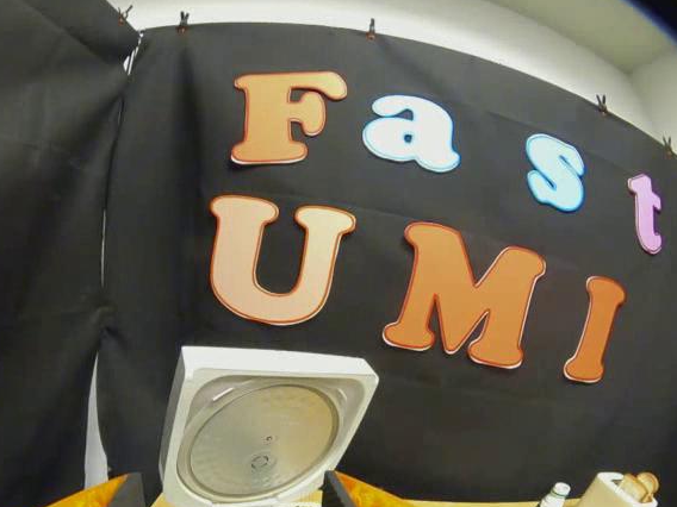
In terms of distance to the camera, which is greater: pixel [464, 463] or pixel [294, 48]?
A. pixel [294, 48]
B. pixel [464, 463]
A
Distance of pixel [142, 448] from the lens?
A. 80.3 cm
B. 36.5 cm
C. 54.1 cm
A
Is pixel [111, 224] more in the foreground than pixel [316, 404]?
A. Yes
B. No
B
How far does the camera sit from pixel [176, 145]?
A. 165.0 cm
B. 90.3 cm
B
